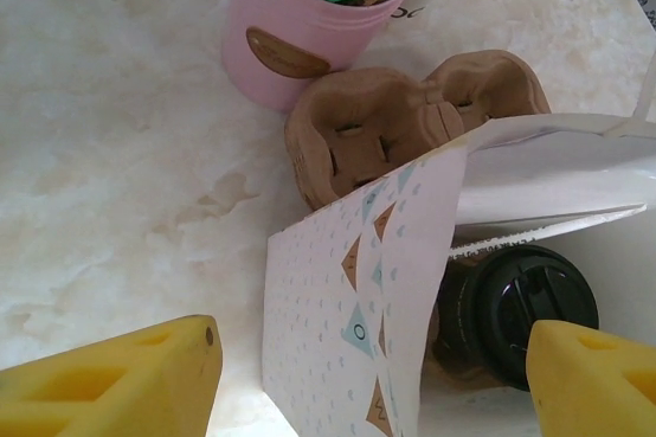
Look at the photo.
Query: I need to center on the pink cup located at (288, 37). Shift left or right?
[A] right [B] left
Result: B
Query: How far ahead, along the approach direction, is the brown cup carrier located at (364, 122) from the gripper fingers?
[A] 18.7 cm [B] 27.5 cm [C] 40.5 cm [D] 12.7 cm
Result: B
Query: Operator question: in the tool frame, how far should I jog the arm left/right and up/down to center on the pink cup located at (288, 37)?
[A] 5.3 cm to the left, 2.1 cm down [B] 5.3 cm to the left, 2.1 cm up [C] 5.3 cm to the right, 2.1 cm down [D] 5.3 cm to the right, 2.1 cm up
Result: B
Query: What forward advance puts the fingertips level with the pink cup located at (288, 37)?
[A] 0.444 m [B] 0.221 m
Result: B
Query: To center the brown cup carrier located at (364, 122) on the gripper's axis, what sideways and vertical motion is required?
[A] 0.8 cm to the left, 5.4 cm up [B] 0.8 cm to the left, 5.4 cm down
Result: B
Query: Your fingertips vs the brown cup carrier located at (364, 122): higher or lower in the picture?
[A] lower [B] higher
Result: A
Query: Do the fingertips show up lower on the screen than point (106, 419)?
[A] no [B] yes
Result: A
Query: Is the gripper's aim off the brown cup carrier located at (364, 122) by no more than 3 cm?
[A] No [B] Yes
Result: A
